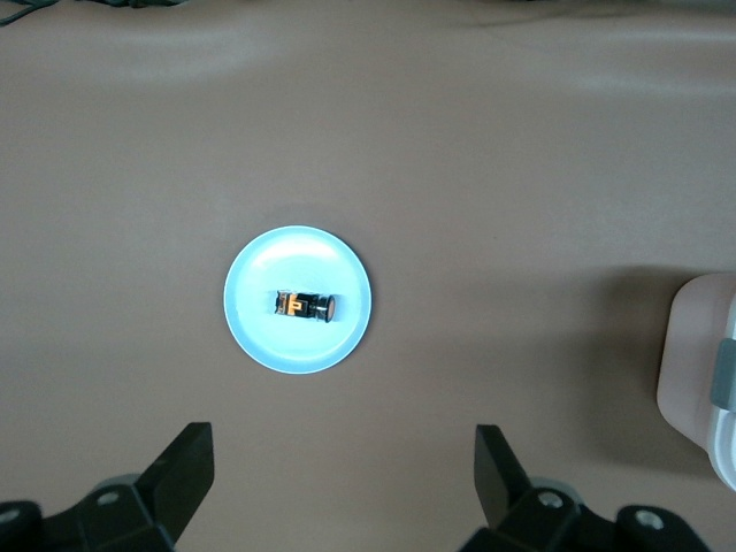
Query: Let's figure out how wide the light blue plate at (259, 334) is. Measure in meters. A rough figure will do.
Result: 0.19 meters
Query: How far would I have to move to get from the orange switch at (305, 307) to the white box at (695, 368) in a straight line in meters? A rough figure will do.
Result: 0.43 meters
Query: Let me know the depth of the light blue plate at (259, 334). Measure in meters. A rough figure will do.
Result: 0.58 meters
